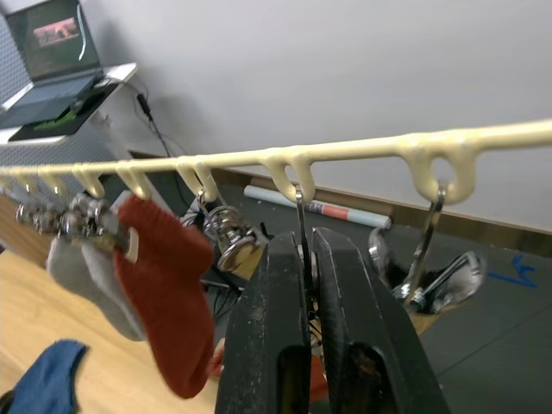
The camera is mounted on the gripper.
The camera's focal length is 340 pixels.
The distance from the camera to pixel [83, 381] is 0.401 meters.
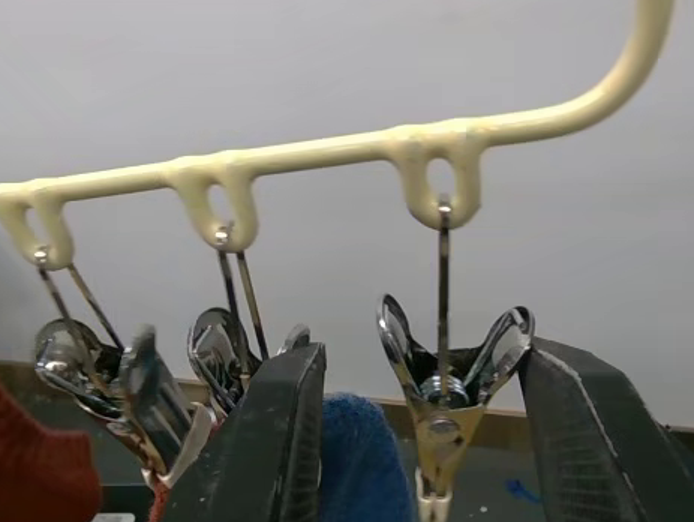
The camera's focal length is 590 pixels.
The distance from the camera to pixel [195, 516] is 0.061 meters.
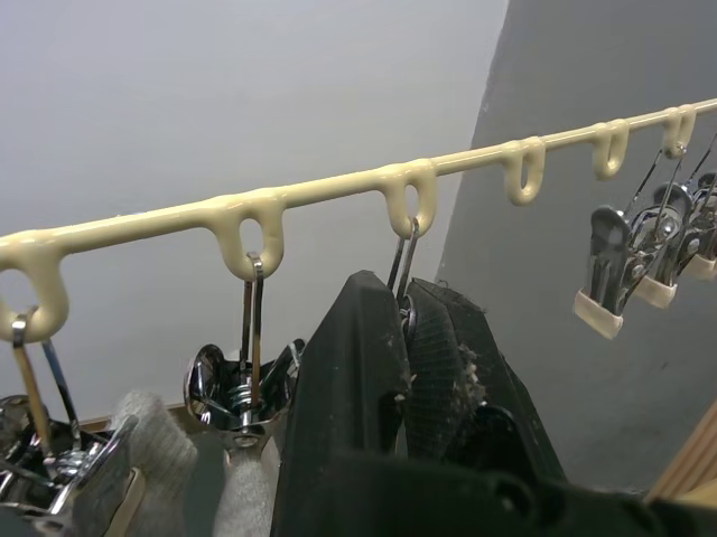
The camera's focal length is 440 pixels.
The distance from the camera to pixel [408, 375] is 0.066 meters.
